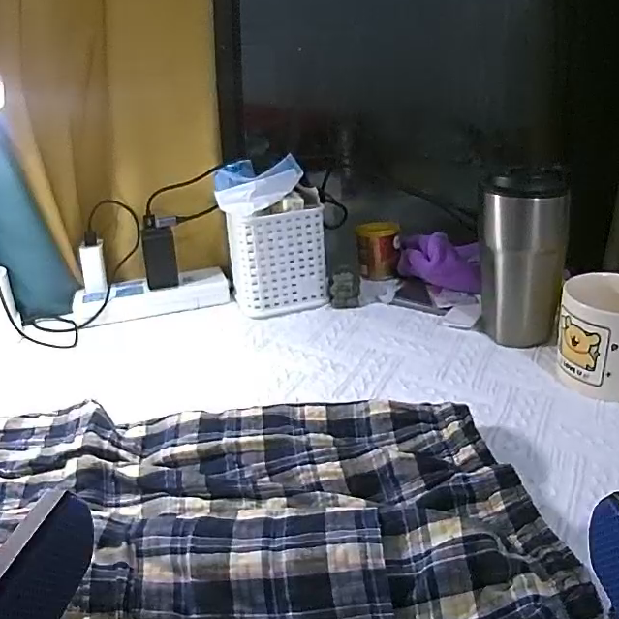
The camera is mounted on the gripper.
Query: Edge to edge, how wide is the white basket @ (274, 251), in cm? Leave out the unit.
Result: 10.2
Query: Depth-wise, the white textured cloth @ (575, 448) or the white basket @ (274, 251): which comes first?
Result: white textured cloth
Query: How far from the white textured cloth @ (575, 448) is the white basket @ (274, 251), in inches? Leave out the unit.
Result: 14.5
